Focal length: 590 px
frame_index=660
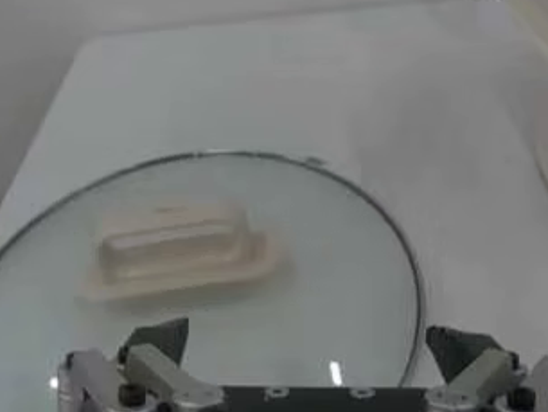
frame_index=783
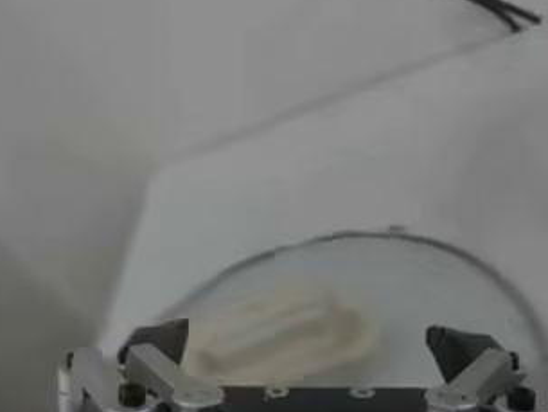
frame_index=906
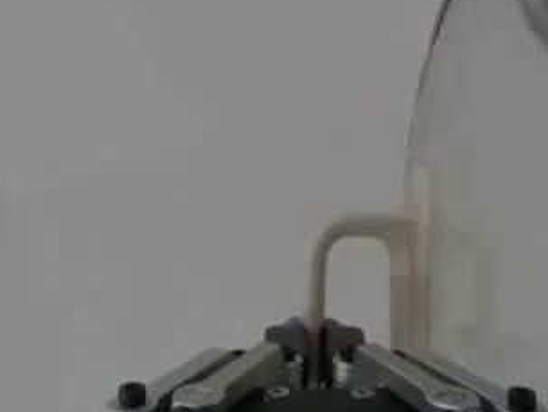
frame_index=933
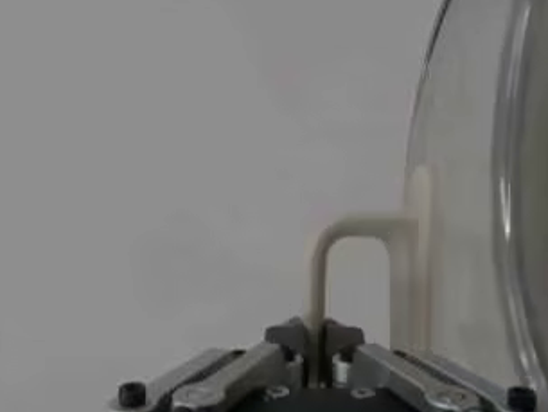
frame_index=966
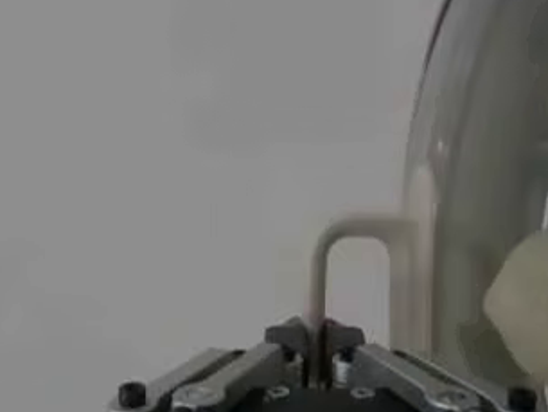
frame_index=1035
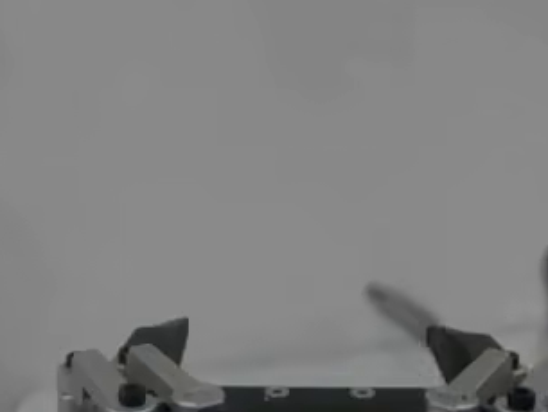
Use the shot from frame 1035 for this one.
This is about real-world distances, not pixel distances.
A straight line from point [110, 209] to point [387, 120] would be 11.2in long.
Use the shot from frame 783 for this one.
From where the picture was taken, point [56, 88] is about 25.7in away.
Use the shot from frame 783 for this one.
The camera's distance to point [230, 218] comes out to 21.9in.
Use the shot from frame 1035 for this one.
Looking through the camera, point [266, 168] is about 22.9in away.
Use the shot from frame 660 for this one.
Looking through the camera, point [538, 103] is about 19.8in away.
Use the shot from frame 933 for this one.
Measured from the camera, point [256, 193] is 21.3in away.
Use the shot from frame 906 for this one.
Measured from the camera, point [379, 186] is 22.0in away.
